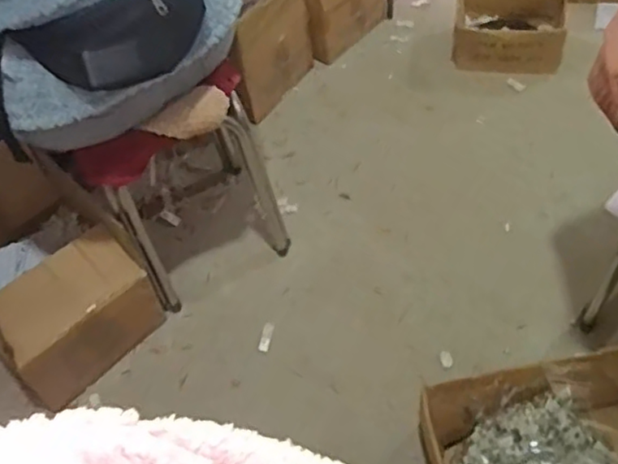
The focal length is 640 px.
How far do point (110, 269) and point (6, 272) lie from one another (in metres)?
0.311

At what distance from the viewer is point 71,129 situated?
0.931 meters

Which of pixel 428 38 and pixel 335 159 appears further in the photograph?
pixel 428 38

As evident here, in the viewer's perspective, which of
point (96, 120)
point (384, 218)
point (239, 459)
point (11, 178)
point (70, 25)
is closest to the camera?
point (239, 459)

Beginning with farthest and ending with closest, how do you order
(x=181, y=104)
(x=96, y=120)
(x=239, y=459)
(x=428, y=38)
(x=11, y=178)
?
(x=428, y=38), (x=11, y=178), (x=181, y=104), (x=96, y=120), (x=239, y=459)

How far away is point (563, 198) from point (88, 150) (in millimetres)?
1018

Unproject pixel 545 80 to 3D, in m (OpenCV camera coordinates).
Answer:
(0.633, -0.408, 1.685)

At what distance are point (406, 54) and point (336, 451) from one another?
1.098 meters

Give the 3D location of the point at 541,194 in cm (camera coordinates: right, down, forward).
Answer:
(53.2, -8.8, 146.1)

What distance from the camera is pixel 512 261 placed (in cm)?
136.3

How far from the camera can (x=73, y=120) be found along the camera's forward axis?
0.908 meters

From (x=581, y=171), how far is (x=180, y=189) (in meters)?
0.938

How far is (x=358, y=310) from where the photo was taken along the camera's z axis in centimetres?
130.9

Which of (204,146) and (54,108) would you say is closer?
(54,108)

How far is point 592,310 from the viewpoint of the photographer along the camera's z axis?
1.228 metres

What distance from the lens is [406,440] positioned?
3.859ft

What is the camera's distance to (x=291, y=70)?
5.531 feet

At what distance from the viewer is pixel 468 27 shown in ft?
5.712

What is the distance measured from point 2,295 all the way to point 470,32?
51.51 inches

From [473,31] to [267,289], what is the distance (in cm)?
92.7

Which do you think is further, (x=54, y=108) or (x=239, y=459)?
(x=54, y=108)

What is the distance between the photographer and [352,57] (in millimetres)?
1784

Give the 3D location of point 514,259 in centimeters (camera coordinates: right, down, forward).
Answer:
(43.5, 5.6, 136.3)
